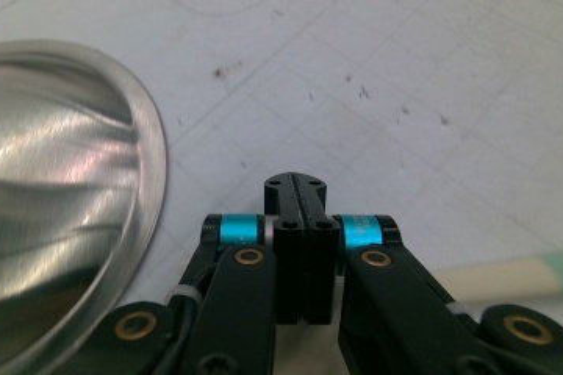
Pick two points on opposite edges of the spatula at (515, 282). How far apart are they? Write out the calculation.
Physical size ≈ 1.1 cm
Edge pixels: (512, 260), (517, 297)
Apparent size = √((517 - 512)² + (297 - 260)²) = 37 px
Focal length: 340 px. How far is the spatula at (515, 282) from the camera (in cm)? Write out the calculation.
Depth = focal length · physical size / apparent size = 340 · 1.1 / 37 = 10.1 cm
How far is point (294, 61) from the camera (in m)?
0.14
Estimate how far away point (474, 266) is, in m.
0.10
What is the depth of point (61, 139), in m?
0.13
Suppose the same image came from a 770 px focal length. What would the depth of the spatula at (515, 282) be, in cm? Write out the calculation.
Depth = focal length · physical size / apparent size = 770 · 1.1 / 37 = 22.9 cm
